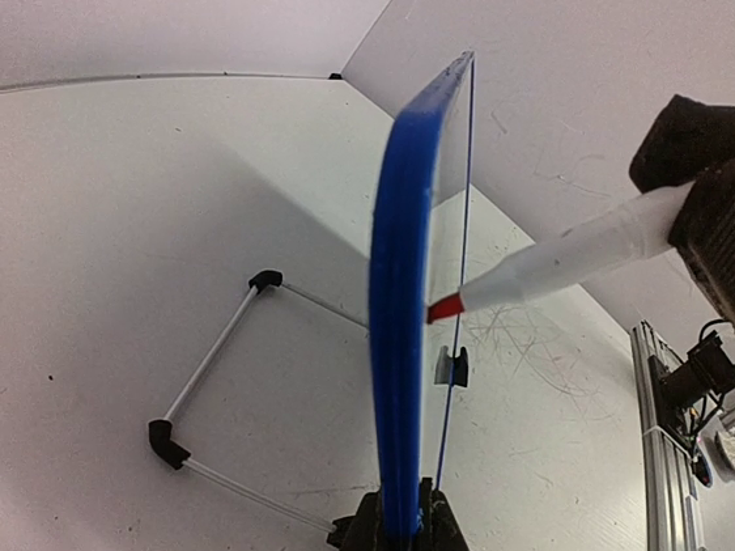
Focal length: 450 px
**With the gripper fixed, is moving the marker at (x=563, y=255) to the right what it would take to align them? True or false?**
false

**How must the upright whiteboard at (x=399, y=301) translate in the camera frame (left/right, up/down, forward/back) to arrive where the marker at (x=563, y=255) is? Answer in centimetres.**
right by 2.4, then up by 0.6, then forward by 1.6

